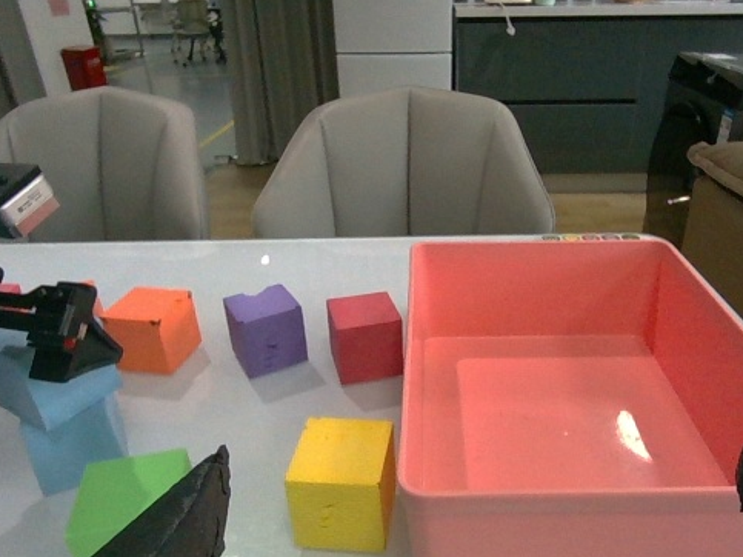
[request] Camera frame question: should the TCP go up or down to point at the yellow cube seen at column 340, row 471? Reply in plain English.
[reply] Down from the camera's view.
[request] The yellow cube seen at column 340, row 471: left or right of the hand? Reply in plain English.
[reply] My answer: left.
[request] How far does the camera sit from the yellow cube seen at column 340, row 471? Reply in plain English.
[reply] 38.0 cm, roughly.
